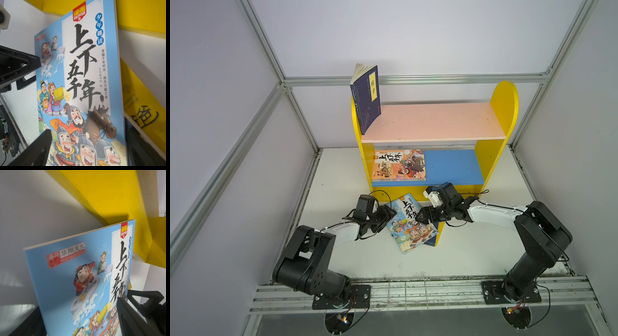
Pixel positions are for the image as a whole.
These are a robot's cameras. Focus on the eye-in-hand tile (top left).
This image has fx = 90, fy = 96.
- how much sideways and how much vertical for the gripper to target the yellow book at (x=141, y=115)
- The end effector points straight at the yellow book at (x=141, y=115) after shifting 5.6 cm right and 1.5 cm up.
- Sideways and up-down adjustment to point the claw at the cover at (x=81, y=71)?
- To face the cover at (x=81, y=71) head-on, the hand should translate 0.9 cm left and 4.5 cm up.
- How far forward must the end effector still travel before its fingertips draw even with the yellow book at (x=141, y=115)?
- Along the gripper's pointing direction, the yellow book at (x=141, y=115) lies ahead of the fingertips by 1.0 cm.
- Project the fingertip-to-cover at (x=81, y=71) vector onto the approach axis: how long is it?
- The gripper's remaining advance to be level with the cover at (x=81, y=71) is 4.9 cm.
